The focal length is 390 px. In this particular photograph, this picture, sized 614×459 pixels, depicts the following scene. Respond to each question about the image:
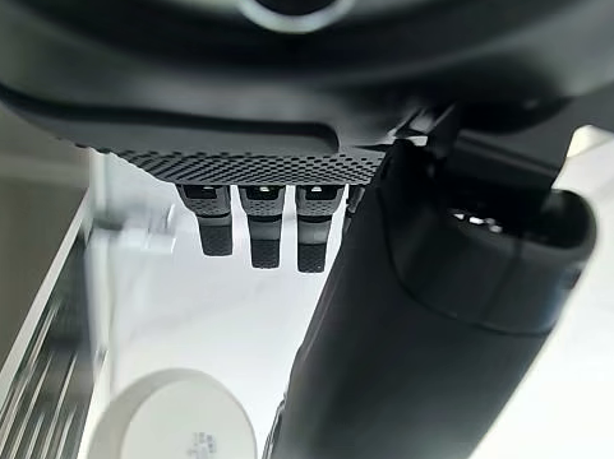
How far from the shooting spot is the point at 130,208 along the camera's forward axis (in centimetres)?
47.8

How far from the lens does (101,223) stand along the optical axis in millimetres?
470

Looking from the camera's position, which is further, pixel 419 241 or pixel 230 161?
pixel 230 161

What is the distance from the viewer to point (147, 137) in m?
0.065

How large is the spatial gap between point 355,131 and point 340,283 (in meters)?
0.025

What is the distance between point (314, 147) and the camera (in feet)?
0.219

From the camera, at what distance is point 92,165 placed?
1.489ft

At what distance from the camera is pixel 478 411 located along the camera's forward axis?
0.060m

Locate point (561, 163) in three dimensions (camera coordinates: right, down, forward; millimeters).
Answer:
(34, -9, 54)

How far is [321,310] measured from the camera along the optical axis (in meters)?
0.072

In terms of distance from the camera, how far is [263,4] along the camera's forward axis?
0.047m

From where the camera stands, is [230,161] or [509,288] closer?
[509,288]

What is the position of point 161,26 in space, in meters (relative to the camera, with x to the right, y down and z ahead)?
(-0.018, -0.025, 0.048)

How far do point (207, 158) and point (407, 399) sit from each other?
6.1cm

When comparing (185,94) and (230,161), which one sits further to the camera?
(230,161)

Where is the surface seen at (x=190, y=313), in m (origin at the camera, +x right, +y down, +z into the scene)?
(-0.219, 0.159, 0.710)

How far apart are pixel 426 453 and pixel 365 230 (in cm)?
4.0

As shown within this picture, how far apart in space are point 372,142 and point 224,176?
5.3cm

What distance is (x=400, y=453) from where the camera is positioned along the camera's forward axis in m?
0.066

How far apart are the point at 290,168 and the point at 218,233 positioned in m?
0.100
